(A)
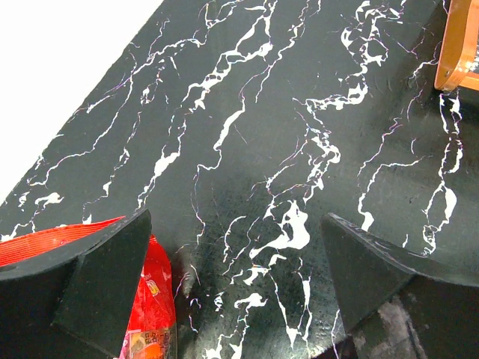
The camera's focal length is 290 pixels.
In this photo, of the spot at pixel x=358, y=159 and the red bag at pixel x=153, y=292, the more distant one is the spot at pixel x=358, y=159.
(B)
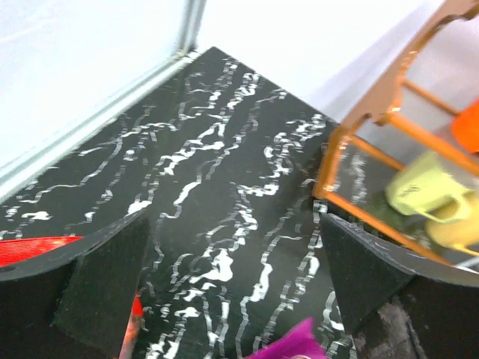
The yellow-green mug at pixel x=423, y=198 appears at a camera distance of 444 millimetres.
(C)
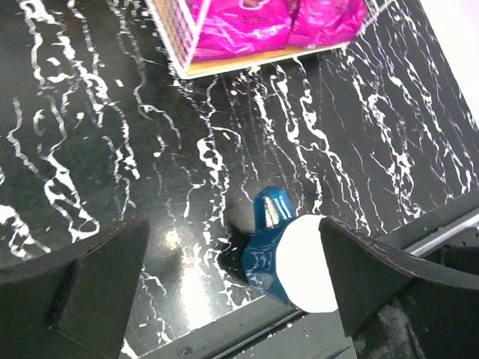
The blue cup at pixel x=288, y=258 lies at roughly 241 millimetres from the camera.
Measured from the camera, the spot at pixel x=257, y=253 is 284 millimetres away.
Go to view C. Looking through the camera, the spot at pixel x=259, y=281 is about 287 millimetres away.
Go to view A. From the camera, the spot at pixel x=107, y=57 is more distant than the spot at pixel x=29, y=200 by 61 millimetres.
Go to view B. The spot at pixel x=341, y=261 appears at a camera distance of 123 millimetres.
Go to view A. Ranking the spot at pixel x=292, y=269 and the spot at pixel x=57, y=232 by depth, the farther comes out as the spot at pixel x=292, y=269.
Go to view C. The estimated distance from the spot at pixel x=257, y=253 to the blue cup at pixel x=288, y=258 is 50 millimetres.
